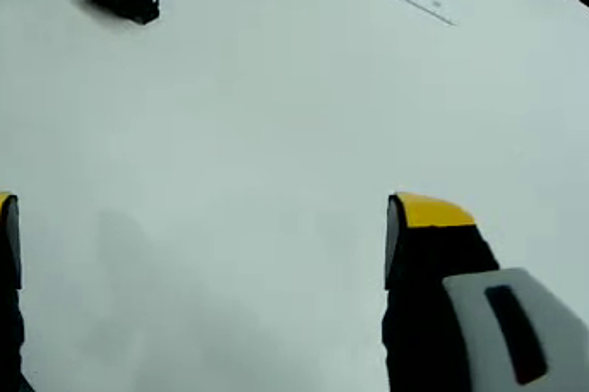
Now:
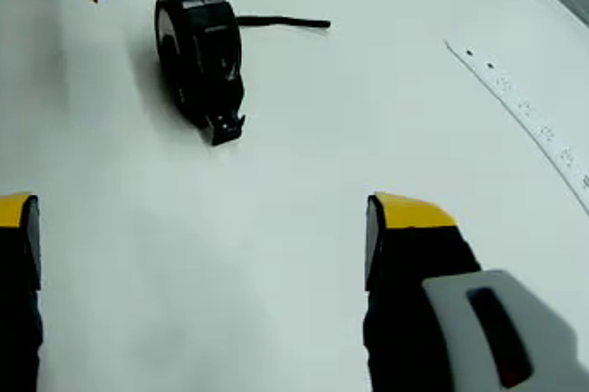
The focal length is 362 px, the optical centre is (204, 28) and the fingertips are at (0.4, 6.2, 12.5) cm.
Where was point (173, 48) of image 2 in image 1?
out of view
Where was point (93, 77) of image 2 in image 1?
[47, 17]
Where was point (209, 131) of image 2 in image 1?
[137, 18]
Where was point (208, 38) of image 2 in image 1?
out of view
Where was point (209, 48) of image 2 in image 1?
out of view
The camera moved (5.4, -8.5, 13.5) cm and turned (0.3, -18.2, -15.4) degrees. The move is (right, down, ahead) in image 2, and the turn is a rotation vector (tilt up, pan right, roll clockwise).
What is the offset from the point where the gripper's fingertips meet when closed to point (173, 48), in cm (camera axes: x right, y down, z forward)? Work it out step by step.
In image 1: out of view, so can't triangulate
Depth ≈ 25.6 cm
Right of the camera = (x - centre x) * depth / focal length = (173 - 204) * 25.6 / 362 = -2.2 cm
Down from the camera = (y - centre y) * depth / focal length = (48 - 28) * 25.6 / 362 = 1.4 cm
Offset = (right, down, depth) - fingertips = (-2.2, 1.4, 25.6) - (0.4, 6.2, 12.5) = (-2.6, -4.8, 13.1) cm
Would the fingertips close on that exact spot? no
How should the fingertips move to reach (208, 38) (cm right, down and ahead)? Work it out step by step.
In image 1: out of view, so can't triangulate
Depth ≈ 23.0 cm
Right of the camera = (x - centre x) * depth / focal length = (208 - 204) * 23.0 / 362 = 0.3 cm
Down from the camera = (y - centre y) * depth / focal length = (38 - 28) * 23.0 / 362 = 0.6 cm
Offset = (right, down, depth) - fingertips = (0.3, 0.6, 23.0) - (0.4, 6.2, 12.5) = (-0.1, -5.6, 10.5) cm
Would the fingertips close on that exact spot? no
